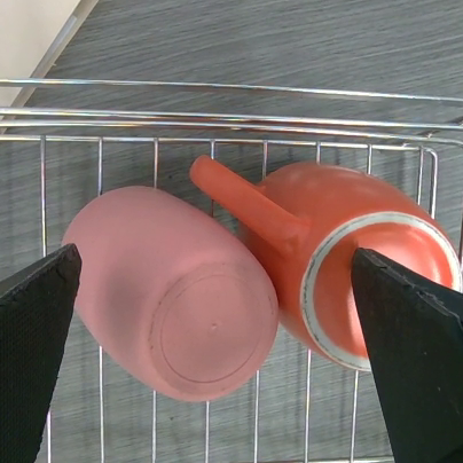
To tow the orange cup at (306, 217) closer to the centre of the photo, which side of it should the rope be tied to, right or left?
left

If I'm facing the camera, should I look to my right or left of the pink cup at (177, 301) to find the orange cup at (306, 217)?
left

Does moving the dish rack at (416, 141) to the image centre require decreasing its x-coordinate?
yes

